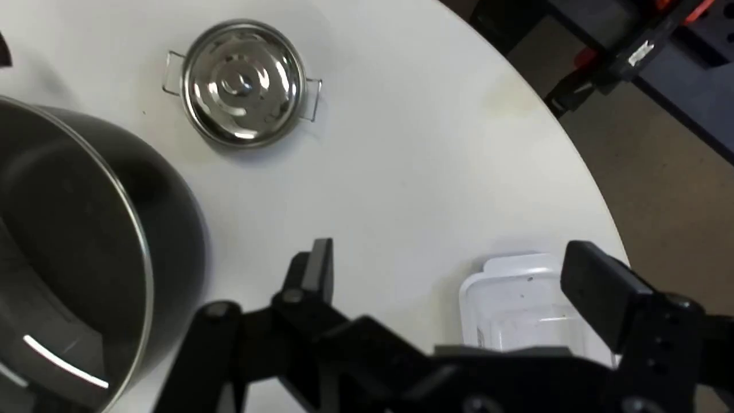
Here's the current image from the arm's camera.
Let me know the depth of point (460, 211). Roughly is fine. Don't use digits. fourteen inches
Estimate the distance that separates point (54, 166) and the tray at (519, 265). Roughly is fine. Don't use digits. sixteen inches
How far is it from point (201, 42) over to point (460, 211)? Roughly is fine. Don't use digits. ten inches
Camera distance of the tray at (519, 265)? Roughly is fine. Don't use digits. thirteen inches
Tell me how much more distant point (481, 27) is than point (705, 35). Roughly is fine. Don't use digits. thirteen inches
